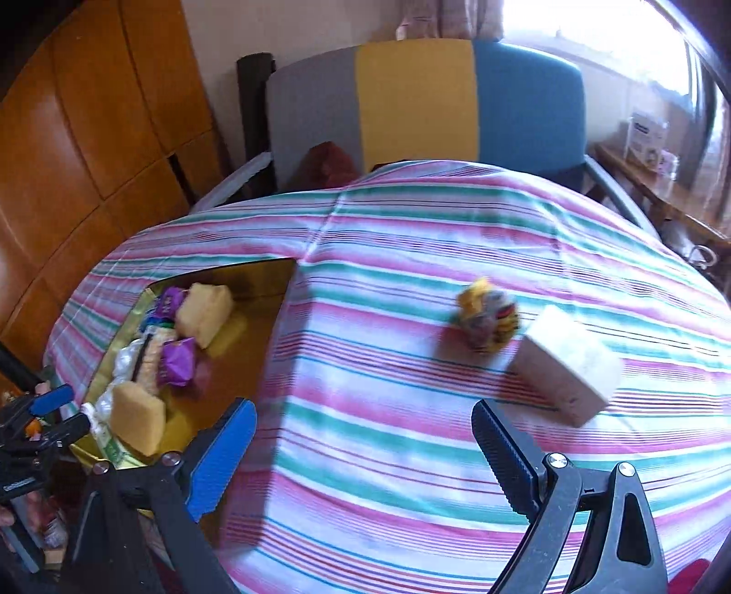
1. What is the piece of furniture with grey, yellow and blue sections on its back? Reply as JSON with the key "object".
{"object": "chair"}
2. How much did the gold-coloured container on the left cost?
Can't tell from the photo.
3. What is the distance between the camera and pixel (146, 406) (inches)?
8.1
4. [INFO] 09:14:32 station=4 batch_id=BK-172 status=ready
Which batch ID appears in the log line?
BK-172
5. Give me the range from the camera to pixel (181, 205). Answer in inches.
41.0
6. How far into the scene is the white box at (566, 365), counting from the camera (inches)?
6.7
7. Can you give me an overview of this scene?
A table with a striped cover fills most of the view, holding a gold-coloured container of assorted items, a crumpled-looking wrapped item and a pale block-shaped object. Black gripper fingers reach in from the bottom. Behind the table are a seat with a multicoloured back, wooden panelling and a bright window.
